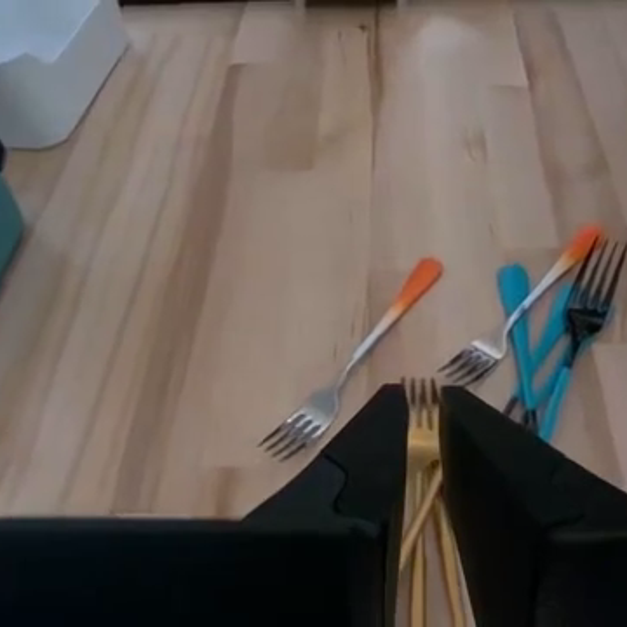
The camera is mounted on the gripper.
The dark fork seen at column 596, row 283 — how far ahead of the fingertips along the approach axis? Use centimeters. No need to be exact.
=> Roughly 26cm.
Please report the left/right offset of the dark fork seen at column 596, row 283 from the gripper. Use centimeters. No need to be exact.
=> Right: 13cm.
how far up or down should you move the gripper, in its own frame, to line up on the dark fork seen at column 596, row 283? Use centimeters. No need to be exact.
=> Down: 5cm.
